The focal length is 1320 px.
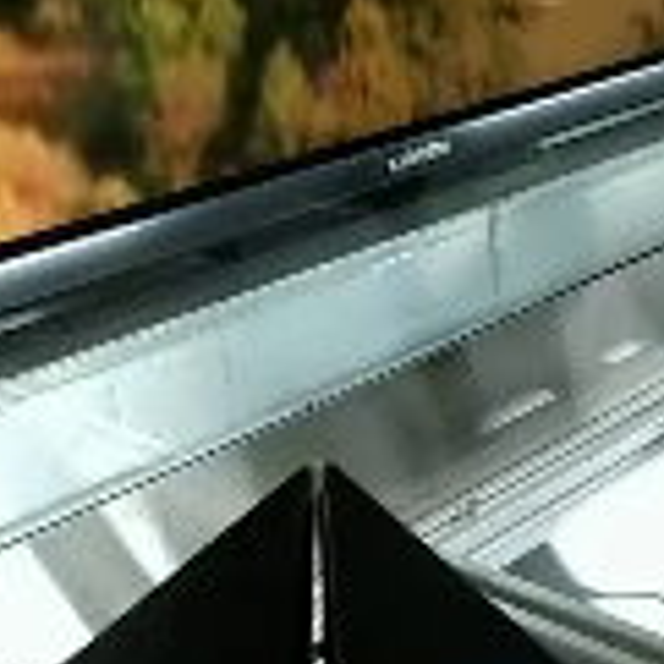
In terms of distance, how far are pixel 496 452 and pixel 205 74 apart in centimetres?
17.0

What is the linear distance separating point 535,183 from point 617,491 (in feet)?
0.40

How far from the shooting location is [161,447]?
0.36m

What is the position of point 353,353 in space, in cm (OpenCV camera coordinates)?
(0.7, 0.7, 40.0)

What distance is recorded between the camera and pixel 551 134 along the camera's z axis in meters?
0.47

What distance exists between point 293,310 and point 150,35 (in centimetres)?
8.8

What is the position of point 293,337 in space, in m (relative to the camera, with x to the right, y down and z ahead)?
(-0.011, 0.002, 0.383)

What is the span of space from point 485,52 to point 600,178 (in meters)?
0.07

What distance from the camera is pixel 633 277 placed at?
1.597 ft

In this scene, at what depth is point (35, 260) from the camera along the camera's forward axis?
330 millimetres

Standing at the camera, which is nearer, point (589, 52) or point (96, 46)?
point (96, 46)

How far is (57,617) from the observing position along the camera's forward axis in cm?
34.4

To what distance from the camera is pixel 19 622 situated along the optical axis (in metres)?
0.34

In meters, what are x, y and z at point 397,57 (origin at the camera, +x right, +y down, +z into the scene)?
(0.020, -0.085, 0.406)

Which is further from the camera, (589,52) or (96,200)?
(589,52)

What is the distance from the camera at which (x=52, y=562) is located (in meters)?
0.34

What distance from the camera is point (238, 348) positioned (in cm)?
37.0

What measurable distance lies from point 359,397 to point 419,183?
7.4 cm

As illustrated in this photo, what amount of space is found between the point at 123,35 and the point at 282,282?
8.3 cm

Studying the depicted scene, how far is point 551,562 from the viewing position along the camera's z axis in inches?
18.51
